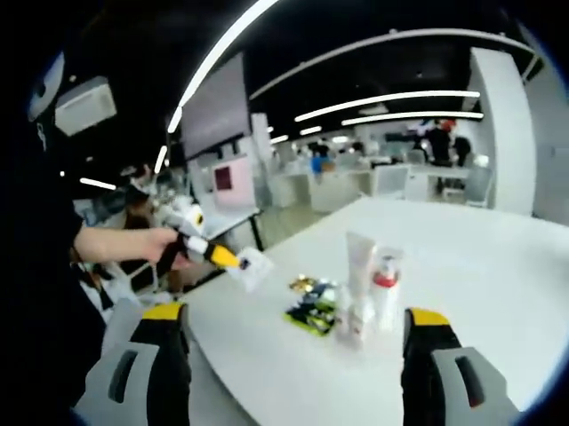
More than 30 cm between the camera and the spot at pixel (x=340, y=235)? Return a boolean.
True
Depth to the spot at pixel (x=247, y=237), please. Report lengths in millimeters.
That's 2132 mm.
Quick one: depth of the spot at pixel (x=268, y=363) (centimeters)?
The depth is 26.7 cm.
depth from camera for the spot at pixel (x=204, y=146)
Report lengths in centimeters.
I'd say 73.5 cm.
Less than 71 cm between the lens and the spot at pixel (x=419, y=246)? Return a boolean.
True
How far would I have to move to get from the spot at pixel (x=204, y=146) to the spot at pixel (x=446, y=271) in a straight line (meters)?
~1.015 m
